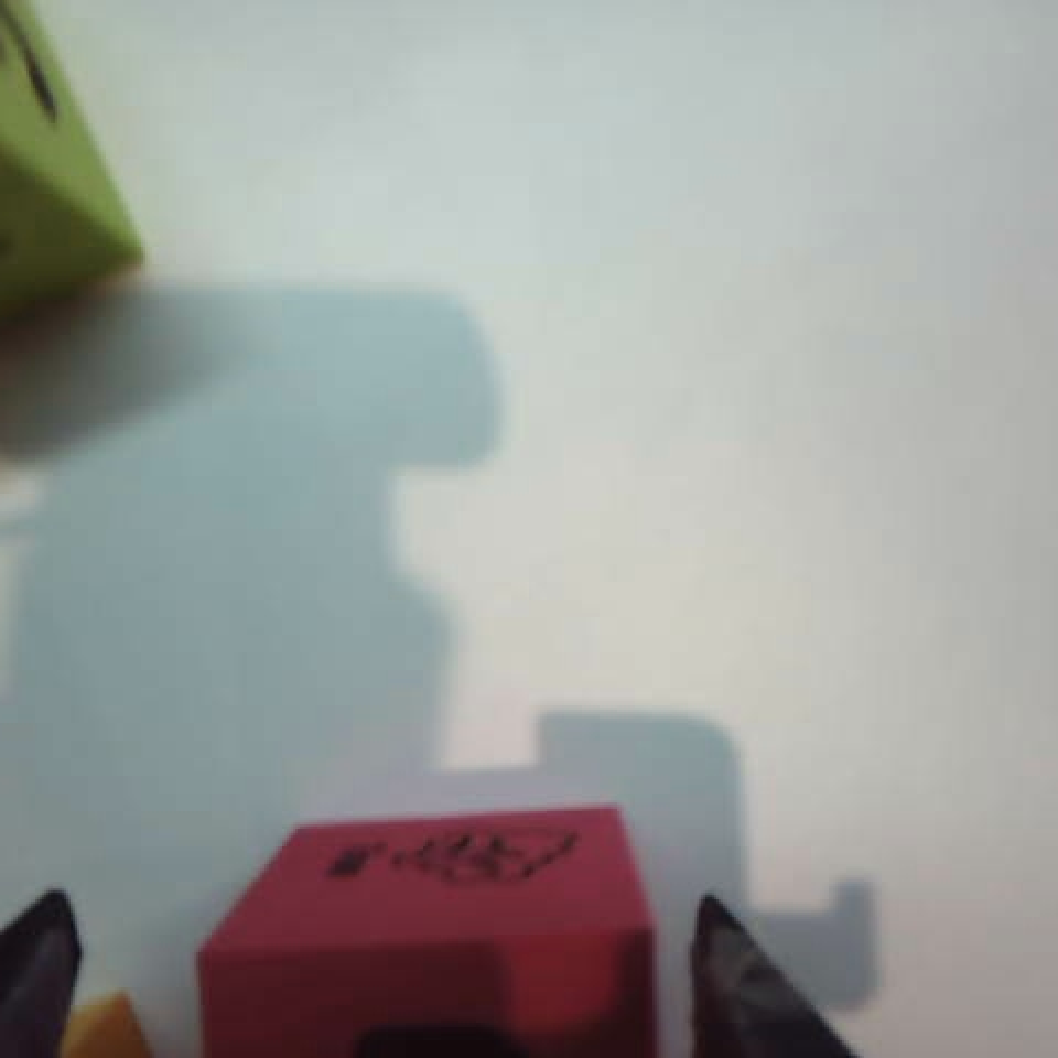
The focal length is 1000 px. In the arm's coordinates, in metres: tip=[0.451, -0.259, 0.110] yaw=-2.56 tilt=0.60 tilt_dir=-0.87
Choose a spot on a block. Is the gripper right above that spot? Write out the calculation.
Block: at (433, 933)
Where the gripper would land: (423, 854)
Gap right in the picture ≈ 0.003 m
Gap up in the picture ≈ -0.004 m
Picture right, in the arm's axes = (cos(yaw), sin(yaw)) = (cos(-2.56), sin(-2.56)) = (-0.836, -0.549)
Picture up, in the arm's axes = (-sin(yaw), cos(yaw)) = (0.549, -0.836)
Move = gap right × picture right + gap up × picture up = 0.003 × (-0.836, -0.549) + (-0.004) × (0.549, -0.836) = (-0.005, 0.002) m
Goal = tip + move = (0.451, -0.259) + (-0.005, 0.002) = (0.446, -0.257) m
Distance to move = √((-0.005)² + 0.002²) = 0.005 m
Lined up (within 0.02 m)? 0.005 < 0.02, so yes
